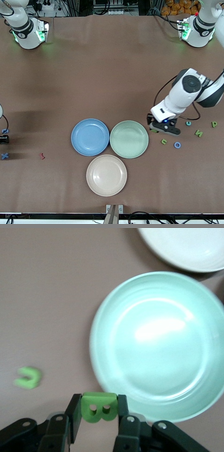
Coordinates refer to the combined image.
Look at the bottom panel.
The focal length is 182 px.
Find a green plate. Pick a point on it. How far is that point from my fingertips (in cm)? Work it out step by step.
Where the fingertips would meet: at (99, 410), depth ~ 16.4 cm
Green plate: at (118, 312), depth ~ 24.8 cm
Ahead = object depth - fingertip depth = 24.8 - 16.4 = 8.4 cm
Right of the fingertips ~ 2.1 cm
Down from the fingertips ~ -10.3 cm
Distance = sqrt(ahead**2 + right**2 + down**2) = sqrt(8.4**2 + 2.1**2 + (-10.3)**2) = 13.5 cm
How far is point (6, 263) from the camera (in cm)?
24.8
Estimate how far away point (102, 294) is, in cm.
26.0
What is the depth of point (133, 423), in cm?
11.3
